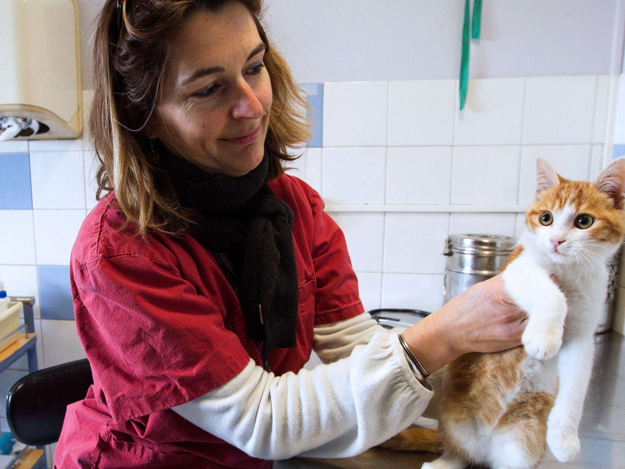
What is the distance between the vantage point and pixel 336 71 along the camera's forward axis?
1.41 m

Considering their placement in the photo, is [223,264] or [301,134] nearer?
[223,264]

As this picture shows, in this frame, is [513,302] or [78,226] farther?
[78,226]

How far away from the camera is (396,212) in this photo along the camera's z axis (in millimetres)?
1437

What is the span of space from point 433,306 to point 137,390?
3.67ft

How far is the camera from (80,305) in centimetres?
61

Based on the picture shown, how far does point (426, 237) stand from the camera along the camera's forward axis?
1.44 m

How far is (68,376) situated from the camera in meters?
1.09

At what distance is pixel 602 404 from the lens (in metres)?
0.90

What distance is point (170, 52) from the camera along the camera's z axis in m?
0.60

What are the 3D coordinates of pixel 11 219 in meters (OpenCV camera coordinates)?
(-1.12, -0.06, 1.62)

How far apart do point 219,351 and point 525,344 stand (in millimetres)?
392

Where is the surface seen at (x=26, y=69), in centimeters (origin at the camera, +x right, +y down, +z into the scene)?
(-87, -51, 132)

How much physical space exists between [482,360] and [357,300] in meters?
0.31

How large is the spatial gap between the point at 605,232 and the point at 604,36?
3.47 feet

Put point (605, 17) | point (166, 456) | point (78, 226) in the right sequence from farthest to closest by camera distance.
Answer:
point (78, 226), point (605, 17), point (166, 456)

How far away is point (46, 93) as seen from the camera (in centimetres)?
137

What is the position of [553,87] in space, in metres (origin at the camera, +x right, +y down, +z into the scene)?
(0.77, -0.47, 1.30)

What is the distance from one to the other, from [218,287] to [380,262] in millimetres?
874

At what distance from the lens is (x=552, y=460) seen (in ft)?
2.32

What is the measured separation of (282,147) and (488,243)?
2.40ft

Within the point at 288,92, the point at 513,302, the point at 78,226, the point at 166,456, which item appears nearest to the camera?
the point at 513,302

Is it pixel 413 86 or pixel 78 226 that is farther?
pixel 78 226
